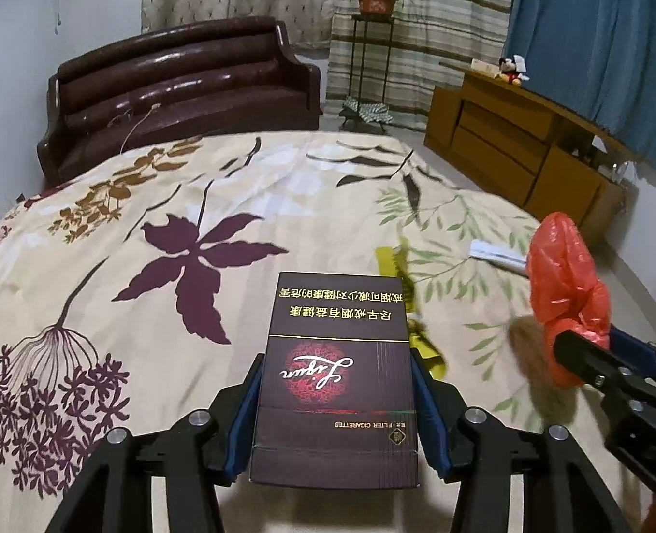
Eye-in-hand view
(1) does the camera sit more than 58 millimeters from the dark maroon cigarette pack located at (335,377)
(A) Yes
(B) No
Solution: (A) Yes
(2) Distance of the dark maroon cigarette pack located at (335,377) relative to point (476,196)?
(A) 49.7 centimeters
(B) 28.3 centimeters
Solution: (B) 28.3 centimeters
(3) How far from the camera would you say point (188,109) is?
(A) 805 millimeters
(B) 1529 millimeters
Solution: (B) 1529 millimeters
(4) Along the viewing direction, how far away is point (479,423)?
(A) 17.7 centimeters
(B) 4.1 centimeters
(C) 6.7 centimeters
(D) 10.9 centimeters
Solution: (C) 6.7 centimeters
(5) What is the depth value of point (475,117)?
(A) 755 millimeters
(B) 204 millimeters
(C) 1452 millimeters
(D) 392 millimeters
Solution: (C) 1452 millimeters
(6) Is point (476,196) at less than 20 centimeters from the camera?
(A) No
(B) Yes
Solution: (A) No
